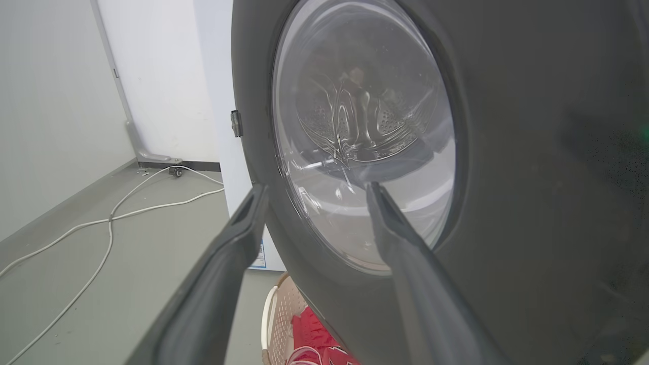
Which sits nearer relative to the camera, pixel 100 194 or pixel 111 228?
pixel 111 228

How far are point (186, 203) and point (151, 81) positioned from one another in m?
0.544

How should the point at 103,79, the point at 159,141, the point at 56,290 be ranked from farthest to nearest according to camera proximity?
the point at 159,141, the point at 103,79, the point at 56,290

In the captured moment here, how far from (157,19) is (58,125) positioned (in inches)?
20.53

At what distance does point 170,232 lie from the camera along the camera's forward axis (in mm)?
852

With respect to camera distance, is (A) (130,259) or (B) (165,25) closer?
(A) (130,259)

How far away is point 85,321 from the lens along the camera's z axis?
567mm

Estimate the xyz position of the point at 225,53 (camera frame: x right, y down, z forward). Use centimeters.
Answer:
(-16.0, -20.5, 40.9)

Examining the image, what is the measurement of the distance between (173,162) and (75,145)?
36.0 cm

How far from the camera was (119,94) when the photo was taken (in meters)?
1.050

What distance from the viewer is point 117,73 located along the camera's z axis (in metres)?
1.020

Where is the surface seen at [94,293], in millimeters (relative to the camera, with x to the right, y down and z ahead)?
(-608, 316, 636)

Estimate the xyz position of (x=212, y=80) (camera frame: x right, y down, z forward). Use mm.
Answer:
(-193, -168, 435)

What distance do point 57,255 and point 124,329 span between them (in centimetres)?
43.1

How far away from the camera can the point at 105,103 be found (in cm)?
98.8

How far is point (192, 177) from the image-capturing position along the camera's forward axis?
1.175 meters

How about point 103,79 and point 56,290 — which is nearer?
point 56,290

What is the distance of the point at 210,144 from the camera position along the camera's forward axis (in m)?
1.150

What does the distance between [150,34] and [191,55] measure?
17.0cm

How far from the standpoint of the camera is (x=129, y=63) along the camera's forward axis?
3.270 feet

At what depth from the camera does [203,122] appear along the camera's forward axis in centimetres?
110.7

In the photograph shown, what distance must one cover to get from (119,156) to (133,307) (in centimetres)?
77.3

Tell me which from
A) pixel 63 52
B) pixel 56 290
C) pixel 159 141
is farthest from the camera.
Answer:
pixel 159 141
